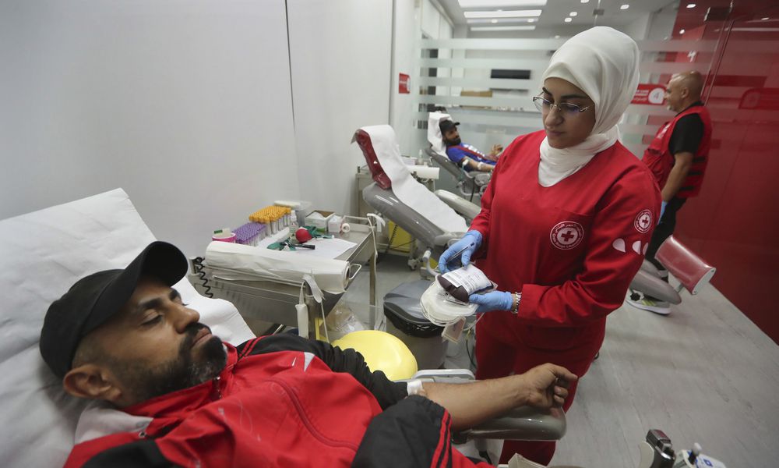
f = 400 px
The maximum extent of the black baseball cap seen at [101, 302] is roughly 11.5 inches.
The length of the eyeglasses seen at [560, 107] is about 5.0 inches.
The estimated depth of the eyeglasses seen at [560, 107] from the camera is 34.9 inches.
The Euclidean distance from the blue latex glove seen at [492, 301] to the black baseball cap seen at [101, 302] measures 30.3 inches.
